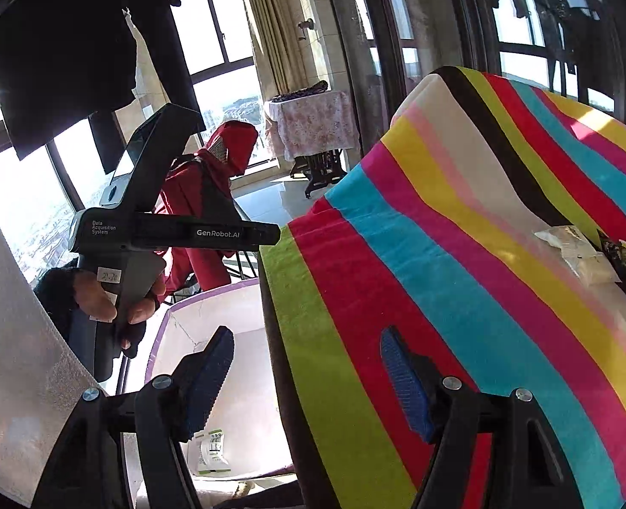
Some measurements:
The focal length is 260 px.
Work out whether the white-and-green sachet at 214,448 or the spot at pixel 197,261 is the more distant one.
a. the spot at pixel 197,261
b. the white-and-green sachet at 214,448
a.
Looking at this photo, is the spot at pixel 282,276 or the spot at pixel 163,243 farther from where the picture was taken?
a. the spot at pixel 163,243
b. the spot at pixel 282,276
b.
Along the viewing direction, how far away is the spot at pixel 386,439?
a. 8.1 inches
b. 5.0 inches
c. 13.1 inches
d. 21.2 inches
b.
